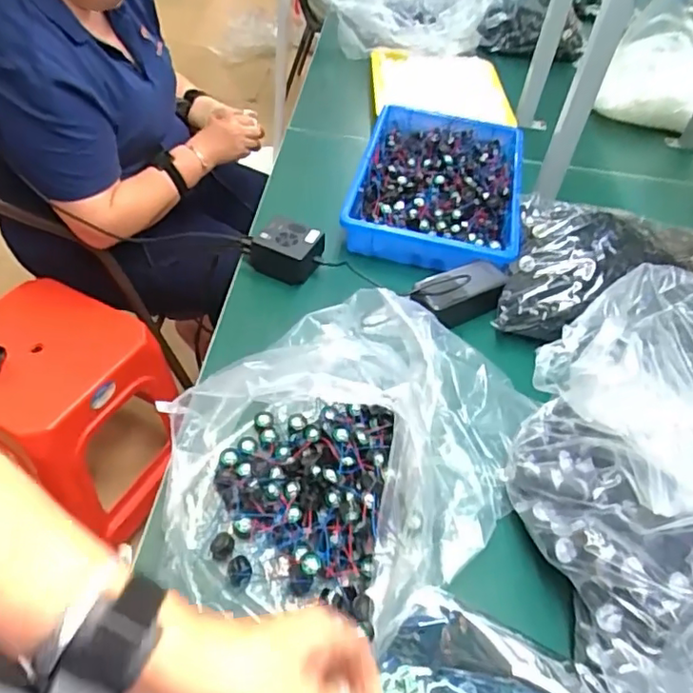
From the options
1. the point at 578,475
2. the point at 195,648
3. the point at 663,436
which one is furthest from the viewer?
the point at 578,475

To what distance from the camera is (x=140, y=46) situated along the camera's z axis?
113.8 cm

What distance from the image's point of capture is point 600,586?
489 mm

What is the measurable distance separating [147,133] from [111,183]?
0.129 meters

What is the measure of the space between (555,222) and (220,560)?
1.971 feet

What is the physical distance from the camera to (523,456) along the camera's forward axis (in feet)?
1.891

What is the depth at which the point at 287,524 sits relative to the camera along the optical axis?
54.8cm

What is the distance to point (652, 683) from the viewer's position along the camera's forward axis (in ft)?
1.487

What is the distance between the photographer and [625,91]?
1.437 meters

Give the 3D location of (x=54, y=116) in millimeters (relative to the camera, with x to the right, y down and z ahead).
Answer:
(-442, -348, 916)

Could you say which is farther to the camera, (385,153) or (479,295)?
(385,153)

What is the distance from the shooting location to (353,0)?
1.533 m

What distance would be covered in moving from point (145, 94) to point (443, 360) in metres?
0.753

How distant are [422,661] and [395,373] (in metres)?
0.238

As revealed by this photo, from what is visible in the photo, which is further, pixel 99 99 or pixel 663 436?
pixel 99 99

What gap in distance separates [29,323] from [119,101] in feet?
1.360

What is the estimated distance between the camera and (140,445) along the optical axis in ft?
4.993

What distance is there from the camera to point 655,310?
0.595 metres

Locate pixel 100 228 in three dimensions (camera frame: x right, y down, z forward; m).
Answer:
(-0.397, -0.190, 0.975)

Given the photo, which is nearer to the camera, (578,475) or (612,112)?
(578,475)

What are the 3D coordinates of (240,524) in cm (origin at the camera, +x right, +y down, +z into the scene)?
(-9.9, 16.6, 56.5)

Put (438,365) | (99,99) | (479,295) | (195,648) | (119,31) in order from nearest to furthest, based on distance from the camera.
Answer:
(195,648) < (438,365) < (479,295) < (99,99) < (119,31)

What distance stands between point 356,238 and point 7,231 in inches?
27.31
